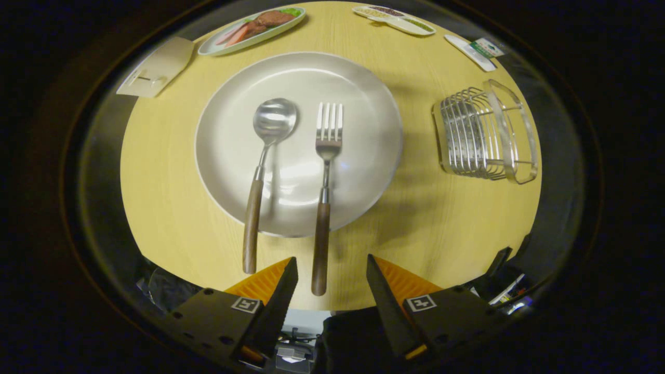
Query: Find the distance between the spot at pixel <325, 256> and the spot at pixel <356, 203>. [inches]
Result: Close to 2 in.
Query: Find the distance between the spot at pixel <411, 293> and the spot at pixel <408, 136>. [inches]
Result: Close to 7 in.
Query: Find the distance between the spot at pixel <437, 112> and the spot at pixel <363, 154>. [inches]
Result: Close to 4 in.
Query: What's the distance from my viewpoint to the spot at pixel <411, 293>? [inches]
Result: That's 3 in.
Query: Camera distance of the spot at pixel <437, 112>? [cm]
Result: 14 cm, roughly.
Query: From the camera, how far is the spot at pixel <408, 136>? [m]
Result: 0.16 m from the camera.
